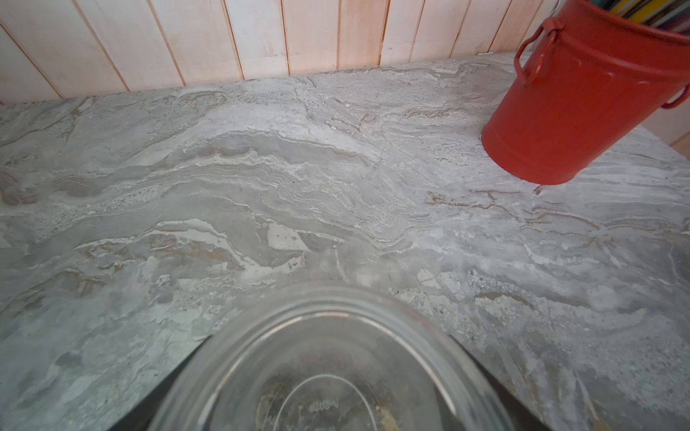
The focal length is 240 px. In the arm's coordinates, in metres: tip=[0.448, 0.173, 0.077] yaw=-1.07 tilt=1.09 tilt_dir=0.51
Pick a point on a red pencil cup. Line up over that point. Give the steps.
Red pencil cup: at (583, 105)
Going straight down, the gripper lands at: (333, 366)
Offset right in the picture ≈ 0.179 m
Offset up in the picture ≈ 0.148 m
Picture right, in the arm's axes = (cos(yaw), sin(yaw)) = (cos(-1.07), sin(-1.07)) = (0.480, -0.877)
Picture up, in the arm's axes = (-sin(yaw), cos(yaw)) = (0.877, 0.480)
Move = offset right * picture right + offset up * picture up = 0.179 * (0.480, -0.877) + 0.148 * (0.877, 0.480) = (0.216, -0.086) m
Goal = tip + move = (0.448, 0.173) + (0.216, -0.086) = (0.664, 0.087) m
Length of the move = sqrt(0.216^2 + (-0.086)^2) = 0.232 m
Lined up to begin with (within 0.02 m)? 0.232 >= 0.02, so no
